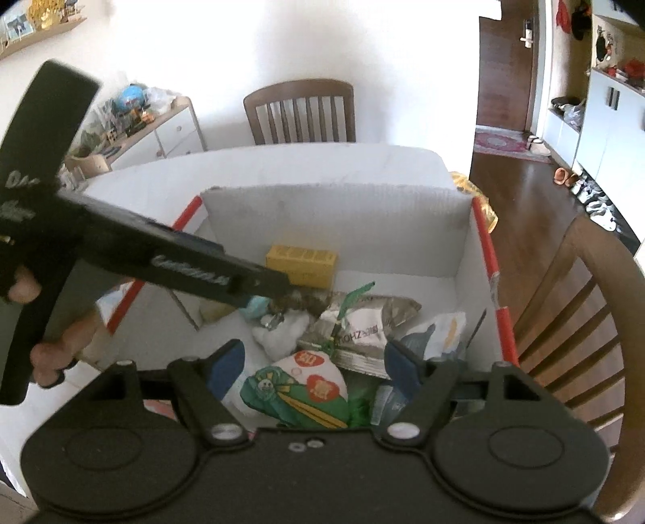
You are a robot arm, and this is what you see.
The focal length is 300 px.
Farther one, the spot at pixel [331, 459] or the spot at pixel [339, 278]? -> the spot at pixel [339, 278]
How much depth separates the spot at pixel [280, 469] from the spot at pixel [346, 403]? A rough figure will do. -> approx. 0.14 m
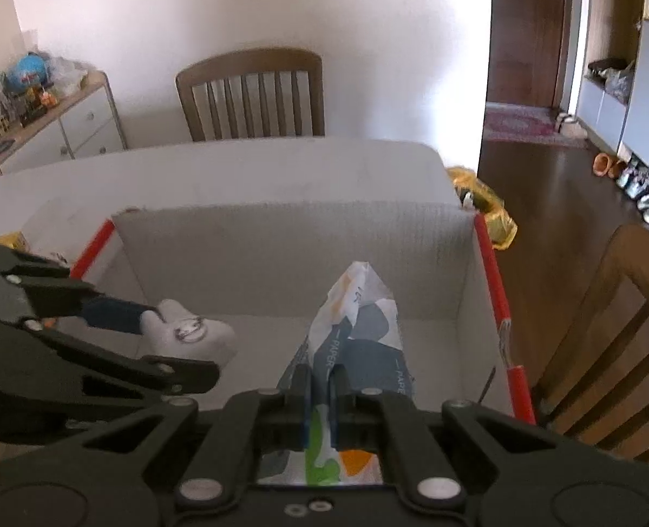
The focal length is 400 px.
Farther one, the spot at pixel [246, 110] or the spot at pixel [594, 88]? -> the spot at pixel [594, 88]
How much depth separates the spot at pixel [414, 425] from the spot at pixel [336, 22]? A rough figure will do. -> approx. 0.98 m
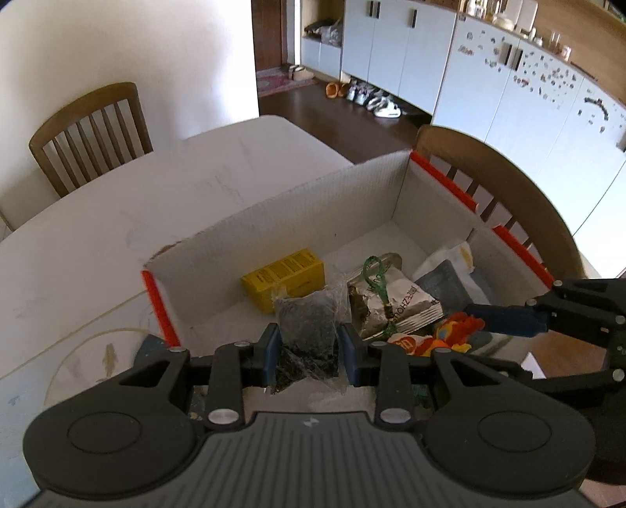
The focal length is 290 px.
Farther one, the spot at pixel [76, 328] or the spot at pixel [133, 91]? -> the spot at pixel [133, 91]
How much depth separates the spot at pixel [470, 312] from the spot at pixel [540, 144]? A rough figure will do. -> approx. 1.00 m
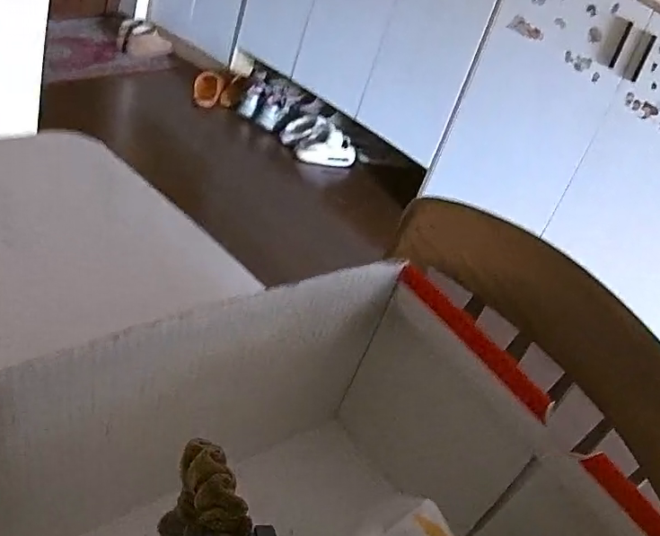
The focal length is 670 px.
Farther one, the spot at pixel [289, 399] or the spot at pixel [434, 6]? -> the spot at pixel [434, 6]
